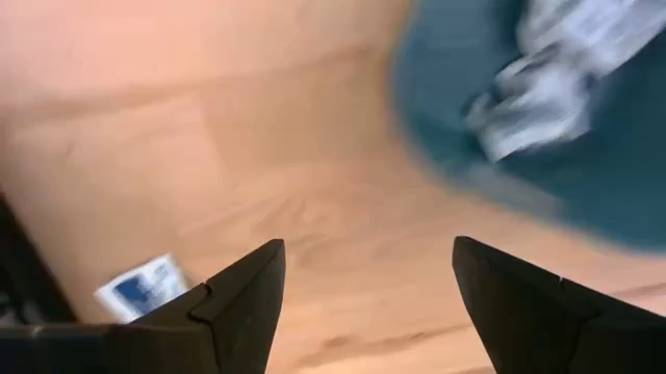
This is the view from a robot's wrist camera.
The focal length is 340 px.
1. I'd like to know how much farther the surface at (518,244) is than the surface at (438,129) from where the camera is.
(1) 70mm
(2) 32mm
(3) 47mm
2
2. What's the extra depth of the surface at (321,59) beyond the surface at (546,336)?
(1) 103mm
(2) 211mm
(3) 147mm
1
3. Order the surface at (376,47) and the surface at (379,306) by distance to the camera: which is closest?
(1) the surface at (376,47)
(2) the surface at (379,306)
1
